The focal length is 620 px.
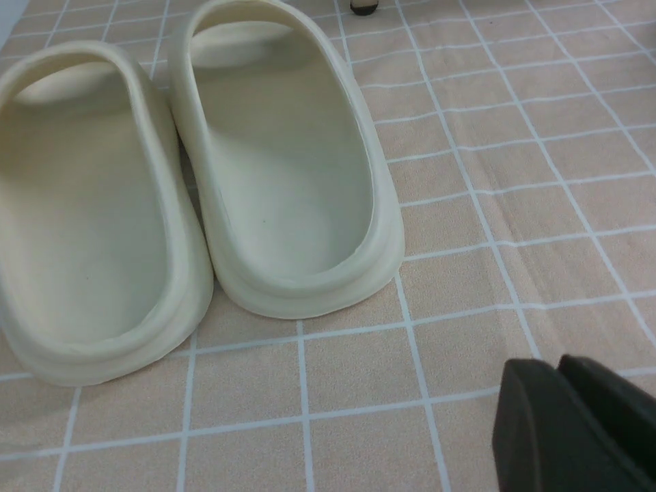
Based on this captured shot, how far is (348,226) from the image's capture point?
289 mm

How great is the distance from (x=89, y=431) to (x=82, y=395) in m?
0.019

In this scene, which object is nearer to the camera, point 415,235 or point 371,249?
point 371,249

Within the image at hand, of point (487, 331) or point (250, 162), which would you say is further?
point (250, 162)

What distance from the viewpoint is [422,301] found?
277mm

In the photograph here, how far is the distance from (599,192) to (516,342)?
10.8 cm

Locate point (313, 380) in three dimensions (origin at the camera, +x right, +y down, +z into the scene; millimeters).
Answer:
(-6, 55, 252)

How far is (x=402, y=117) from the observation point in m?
0.383

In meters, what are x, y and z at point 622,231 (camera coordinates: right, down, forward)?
(0.139, -0.007, 0.297)

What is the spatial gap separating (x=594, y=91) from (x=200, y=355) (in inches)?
11.16

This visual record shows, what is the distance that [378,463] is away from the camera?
0.224 metres

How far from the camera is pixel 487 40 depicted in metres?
0.440

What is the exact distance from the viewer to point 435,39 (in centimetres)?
44.9

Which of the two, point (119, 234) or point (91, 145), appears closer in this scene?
point (119, 234)

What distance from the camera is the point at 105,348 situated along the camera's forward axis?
0.239 m

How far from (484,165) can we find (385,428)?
0.169 metres

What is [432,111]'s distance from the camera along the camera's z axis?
1.259 feet

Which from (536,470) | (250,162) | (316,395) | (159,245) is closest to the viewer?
(536,470)

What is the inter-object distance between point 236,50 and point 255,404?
0.261 meters

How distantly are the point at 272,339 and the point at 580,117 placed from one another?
22.7 centimetres

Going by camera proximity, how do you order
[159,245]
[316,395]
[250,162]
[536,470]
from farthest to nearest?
[250,162] > [159,245] > [316,395] > [536,470]

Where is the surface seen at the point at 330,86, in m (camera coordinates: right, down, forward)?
(0.001, -0.087, 0.339)

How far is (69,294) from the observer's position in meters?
0.272
